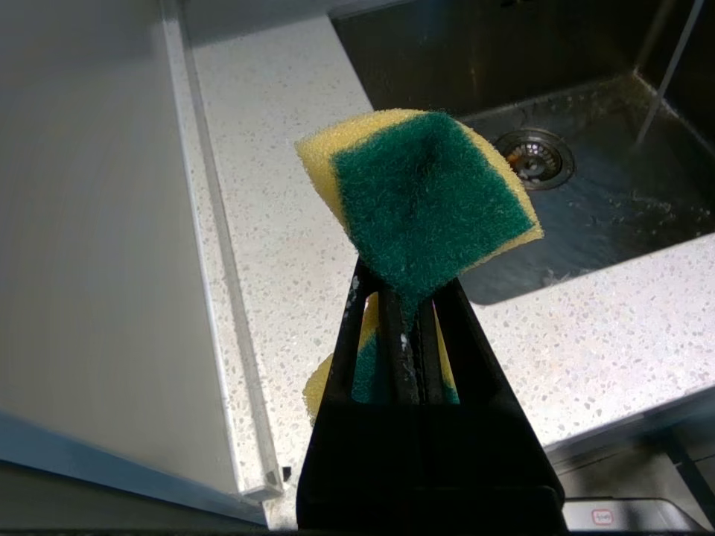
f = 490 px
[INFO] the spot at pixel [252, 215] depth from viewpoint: 37.7 centimeters
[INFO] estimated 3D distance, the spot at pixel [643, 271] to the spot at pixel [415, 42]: 41.2 centimeters
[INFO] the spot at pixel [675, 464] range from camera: 99.5 centimeters
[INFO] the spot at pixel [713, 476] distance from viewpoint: 94.6 centimeters
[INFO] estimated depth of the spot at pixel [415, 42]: 61.7 centimeters
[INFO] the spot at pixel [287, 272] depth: 35.4 centimeters
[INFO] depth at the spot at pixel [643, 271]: 35.5 centimeters
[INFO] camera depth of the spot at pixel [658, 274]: 35.3 centimeters
